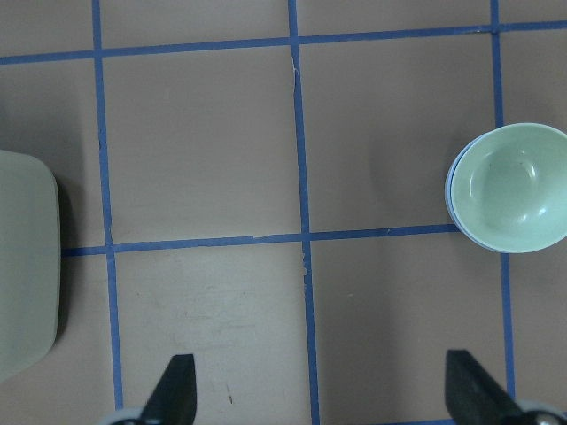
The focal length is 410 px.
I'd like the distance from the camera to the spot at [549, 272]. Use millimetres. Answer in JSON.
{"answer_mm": 510}
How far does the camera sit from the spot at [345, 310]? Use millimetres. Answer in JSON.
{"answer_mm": 512}
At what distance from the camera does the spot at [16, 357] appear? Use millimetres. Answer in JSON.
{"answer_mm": 431}
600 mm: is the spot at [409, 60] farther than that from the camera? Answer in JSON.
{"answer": false}
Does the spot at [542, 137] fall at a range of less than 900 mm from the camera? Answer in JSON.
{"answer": true}
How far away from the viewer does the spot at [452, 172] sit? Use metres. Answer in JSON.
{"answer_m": 0.466}
